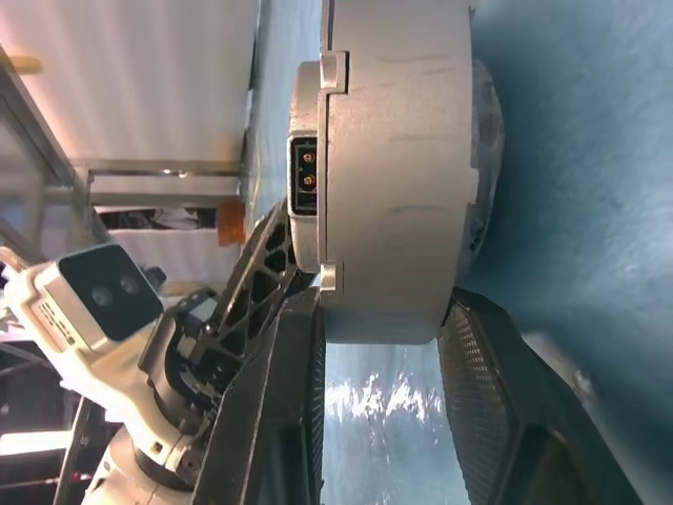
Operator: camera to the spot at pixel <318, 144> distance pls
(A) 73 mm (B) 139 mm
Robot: (A)
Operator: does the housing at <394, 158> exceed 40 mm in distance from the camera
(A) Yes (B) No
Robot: (A)
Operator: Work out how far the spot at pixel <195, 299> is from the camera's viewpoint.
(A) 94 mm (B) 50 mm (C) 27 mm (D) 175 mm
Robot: (D)
